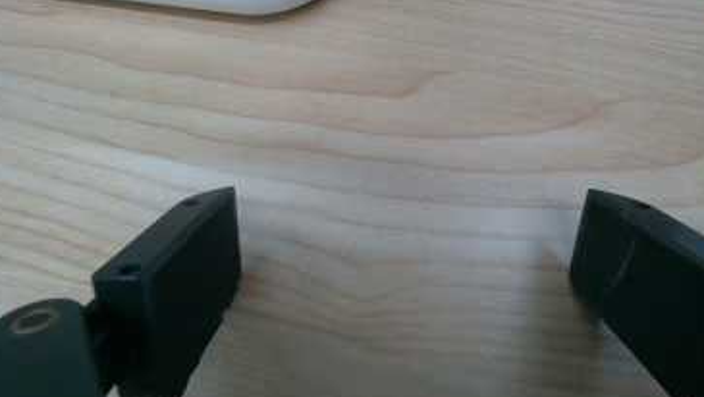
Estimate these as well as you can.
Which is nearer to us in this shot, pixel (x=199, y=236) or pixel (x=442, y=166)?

pixel (x=199, y=236)

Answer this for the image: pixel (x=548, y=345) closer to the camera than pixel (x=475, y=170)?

yes

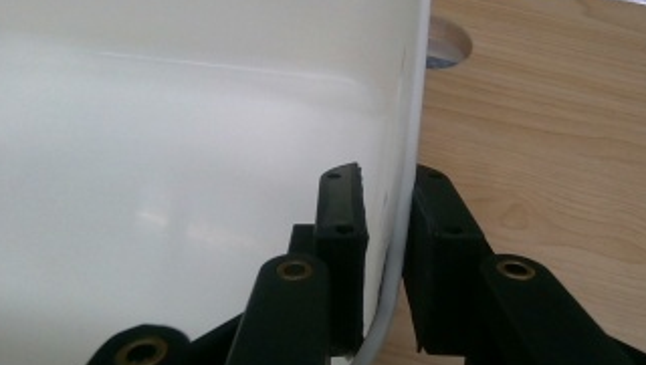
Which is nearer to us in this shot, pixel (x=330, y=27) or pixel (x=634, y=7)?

pixel (x=330, y=27)

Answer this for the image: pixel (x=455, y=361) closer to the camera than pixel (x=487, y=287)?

no

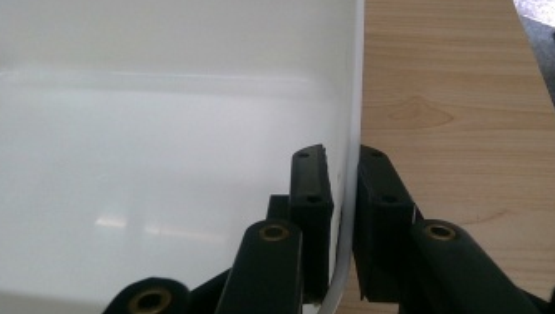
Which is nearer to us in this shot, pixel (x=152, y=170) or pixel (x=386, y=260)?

pixel (x=386, y=260)

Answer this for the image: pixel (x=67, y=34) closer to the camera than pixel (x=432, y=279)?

no

